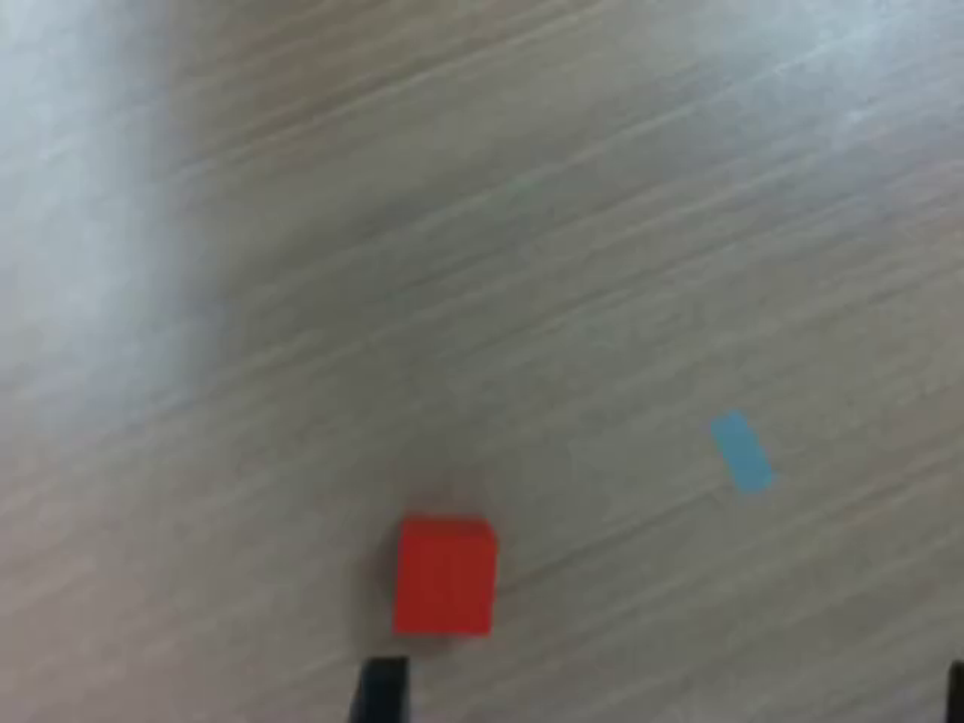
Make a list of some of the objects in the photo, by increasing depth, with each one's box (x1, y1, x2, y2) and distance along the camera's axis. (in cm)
red cube: [393, 517, 497, 636], 23.7 cm
blue tape piece: [711, 411, 774, 494], 26.9 cm

